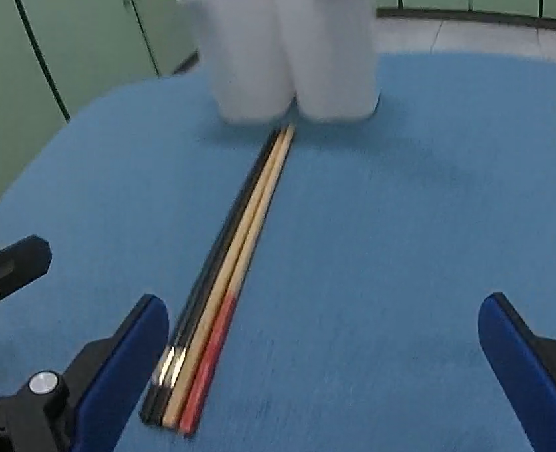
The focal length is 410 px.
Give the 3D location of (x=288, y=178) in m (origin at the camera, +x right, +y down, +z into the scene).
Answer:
(0.007, -0.032, 0.277)

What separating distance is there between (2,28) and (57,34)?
0.765 ft

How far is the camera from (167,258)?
0.25 meters

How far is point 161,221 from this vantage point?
0.28 metres

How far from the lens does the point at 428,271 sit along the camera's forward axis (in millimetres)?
199

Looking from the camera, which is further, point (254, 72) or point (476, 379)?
point (254, 72)

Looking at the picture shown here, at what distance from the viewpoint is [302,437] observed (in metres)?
0.15

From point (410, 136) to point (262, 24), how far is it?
5.43 inches

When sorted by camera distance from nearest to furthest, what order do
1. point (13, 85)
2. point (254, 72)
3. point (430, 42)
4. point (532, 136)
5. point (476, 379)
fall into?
point (476, 379)
point (532, 136)
point (254, 72)
point (13, 85)
point (430, 42)

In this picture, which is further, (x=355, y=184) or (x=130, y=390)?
(x=355, y=184)

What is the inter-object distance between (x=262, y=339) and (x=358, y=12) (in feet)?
0.71

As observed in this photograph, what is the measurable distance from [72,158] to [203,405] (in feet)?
1.02

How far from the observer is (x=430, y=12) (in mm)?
1748

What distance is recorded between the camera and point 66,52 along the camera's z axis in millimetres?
1285

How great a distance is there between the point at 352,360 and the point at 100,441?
128 mm

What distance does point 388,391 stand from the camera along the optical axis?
161 mm

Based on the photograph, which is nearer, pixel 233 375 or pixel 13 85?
pixel 233 375

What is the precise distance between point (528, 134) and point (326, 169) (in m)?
0.15

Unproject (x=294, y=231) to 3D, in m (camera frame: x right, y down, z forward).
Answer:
(0.010, 0.004, 0.241)

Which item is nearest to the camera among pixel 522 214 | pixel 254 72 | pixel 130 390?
pixel 130 390

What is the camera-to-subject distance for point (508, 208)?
0.21 meters

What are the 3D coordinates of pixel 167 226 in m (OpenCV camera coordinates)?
(-0.075, 0.001, 0.271)

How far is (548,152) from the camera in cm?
23.6
